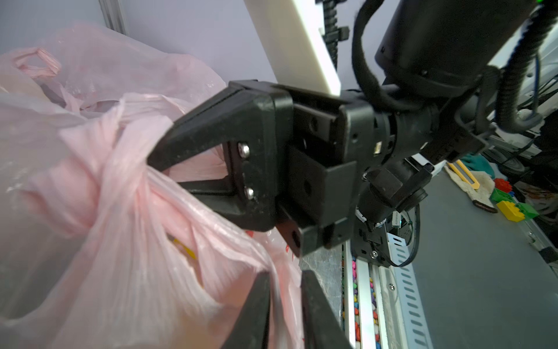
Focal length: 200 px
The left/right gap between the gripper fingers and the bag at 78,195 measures 0.072 meters to the left.
